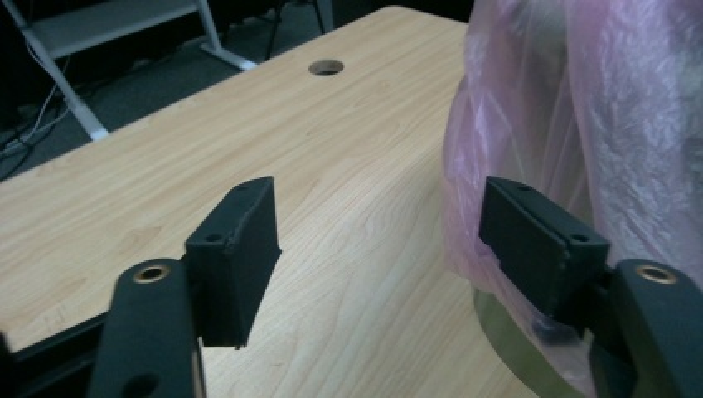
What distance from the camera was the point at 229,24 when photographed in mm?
2192

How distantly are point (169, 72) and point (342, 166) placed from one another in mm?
1948

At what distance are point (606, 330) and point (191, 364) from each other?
73 mm

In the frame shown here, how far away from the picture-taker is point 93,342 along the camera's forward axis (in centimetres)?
6.4

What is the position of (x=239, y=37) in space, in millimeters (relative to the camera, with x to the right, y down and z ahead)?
(-678, -983, 2170)

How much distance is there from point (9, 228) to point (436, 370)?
38.3 cm

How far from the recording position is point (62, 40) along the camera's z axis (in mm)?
1518

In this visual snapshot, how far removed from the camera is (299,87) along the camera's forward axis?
1.547 feet

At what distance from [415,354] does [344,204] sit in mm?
140

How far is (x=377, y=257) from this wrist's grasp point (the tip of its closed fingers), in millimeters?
172

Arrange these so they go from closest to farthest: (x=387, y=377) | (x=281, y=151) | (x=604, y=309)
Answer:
1. (x=604, y=309)
2. (x=387, y=377)
3. (x=281, y=151)

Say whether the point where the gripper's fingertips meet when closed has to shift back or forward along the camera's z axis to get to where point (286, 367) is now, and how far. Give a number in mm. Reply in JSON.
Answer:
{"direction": "forward", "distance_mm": 114}

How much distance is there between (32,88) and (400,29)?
74.70 inches

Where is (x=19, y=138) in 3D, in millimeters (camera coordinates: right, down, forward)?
(-1434, -263, 1541)

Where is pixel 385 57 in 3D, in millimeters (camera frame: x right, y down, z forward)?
(49, -205, 519)

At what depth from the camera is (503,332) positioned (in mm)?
234

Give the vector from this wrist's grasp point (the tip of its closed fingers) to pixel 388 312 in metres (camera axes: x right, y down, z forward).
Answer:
(0.016, 0.071, 0.136)

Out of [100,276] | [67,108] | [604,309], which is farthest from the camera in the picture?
[67,108]

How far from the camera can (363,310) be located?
0.825 ft

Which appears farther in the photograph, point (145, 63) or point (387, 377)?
point (145, 63)

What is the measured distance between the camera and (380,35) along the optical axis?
0.571 metres

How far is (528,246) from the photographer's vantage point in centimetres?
8.3

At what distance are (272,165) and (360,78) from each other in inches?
7.54

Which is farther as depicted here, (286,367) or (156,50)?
(156,50)

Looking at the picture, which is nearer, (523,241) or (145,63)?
(523,241)

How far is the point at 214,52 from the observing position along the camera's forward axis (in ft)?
6.505

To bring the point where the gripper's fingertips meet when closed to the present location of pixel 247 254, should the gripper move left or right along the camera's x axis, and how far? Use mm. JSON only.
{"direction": "left", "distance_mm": 33}
